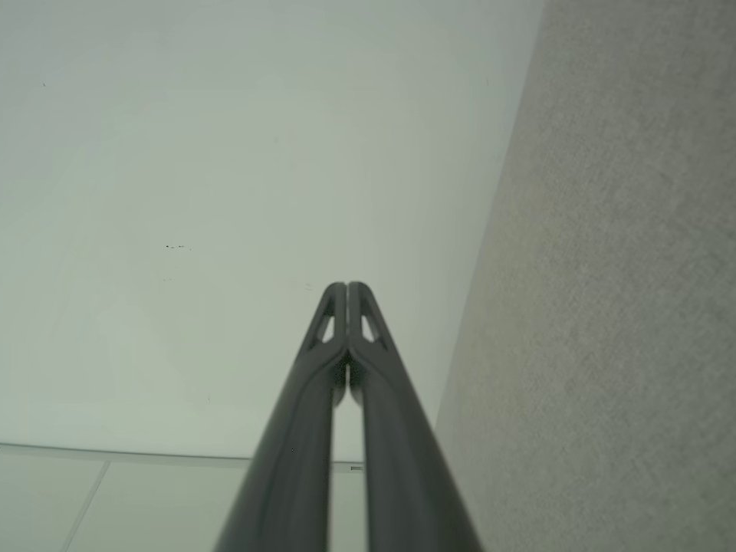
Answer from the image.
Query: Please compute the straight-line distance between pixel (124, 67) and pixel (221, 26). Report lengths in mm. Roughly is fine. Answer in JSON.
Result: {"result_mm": 159}
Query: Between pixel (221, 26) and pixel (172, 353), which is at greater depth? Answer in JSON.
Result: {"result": "pixel (172, 353)"}
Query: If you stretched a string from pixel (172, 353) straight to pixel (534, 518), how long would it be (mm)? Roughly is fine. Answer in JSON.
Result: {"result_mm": 804}
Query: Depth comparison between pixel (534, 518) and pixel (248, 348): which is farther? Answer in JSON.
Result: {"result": "pixel (248, 348)"}
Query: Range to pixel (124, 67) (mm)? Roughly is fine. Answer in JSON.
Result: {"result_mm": 503}
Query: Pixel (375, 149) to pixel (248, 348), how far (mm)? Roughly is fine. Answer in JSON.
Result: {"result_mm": 523}
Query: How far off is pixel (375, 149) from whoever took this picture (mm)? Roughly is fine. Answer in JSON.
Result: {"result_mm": 586}
